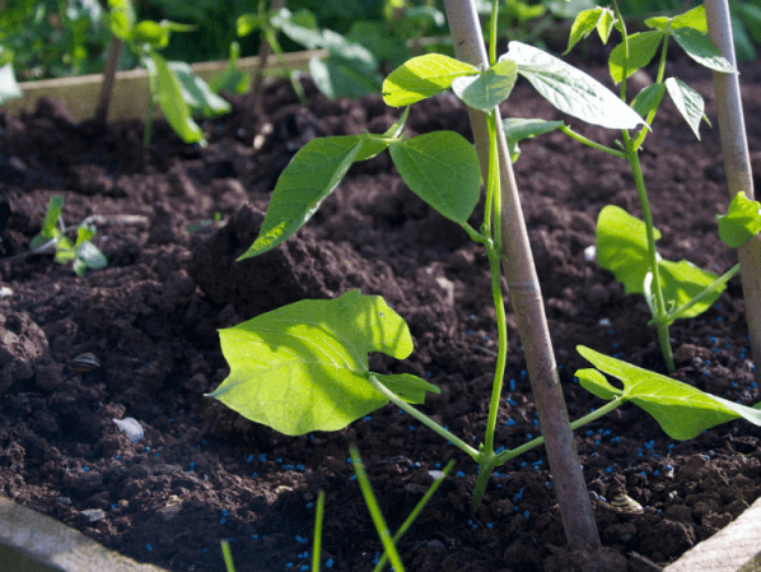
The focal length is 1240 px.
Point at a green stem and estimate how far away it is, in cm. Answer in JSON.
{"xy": [572, 426], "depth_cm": 45.6}
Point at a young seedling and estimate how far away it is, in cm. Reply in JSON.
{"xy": [446, 176], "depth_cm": 40.5}
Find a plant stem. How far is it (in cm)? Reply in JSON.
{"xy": [425, 418], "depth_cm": 44.3}
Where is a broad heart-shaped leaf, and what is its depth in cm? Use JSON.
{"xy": [685, 400], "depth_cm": 44.1}
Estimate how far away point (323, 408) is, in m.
0.432
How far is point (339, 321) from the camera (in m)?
0.444
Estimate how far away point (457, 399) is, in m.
0.567
